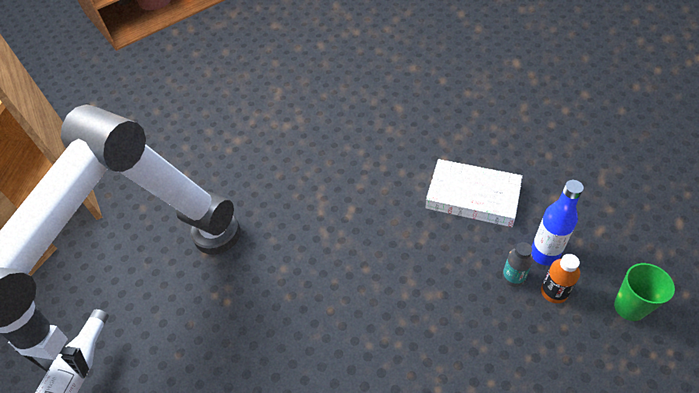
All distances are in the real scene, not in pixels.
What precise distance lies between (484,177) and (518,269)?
0.866ft

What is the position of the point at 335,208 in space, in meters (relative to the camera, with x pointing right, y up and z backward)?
(-0.032, -0.028, -1.225)

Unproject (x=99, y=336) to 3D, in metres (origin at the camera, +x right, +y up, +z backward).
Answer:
(-0.513, -0.287, -1.072)

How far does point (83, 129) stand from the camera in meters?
0.776

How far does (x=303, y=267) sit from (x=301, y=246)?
52 mm

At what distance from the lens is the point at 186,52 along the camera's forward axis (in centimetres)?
162.7

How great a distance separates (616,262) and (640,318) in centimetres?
13.1

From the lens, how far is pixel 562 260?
965mm

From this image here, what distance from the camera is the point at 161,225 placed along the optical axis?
123.1 centimetres

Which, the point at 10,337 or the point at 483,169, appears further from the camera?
the point at 483,169

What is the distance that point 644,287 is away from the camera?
1.009 m

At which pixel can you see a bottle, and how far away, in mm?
(557, 225), 987 mm

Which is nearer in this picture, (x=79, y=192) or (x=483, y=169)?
(x=79, y=192)

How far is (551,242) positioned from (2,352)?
3.699ft

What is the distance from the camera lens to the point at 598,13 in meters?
1.598

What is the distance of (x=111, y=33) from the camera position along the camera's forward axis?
170.9cm

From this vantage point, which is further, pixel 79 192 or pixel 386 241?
pixel 386 241

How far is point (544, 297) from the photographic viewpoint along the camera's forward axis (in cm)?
105.2

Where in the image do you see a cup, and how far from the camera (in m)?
[645,287], 1.006 m
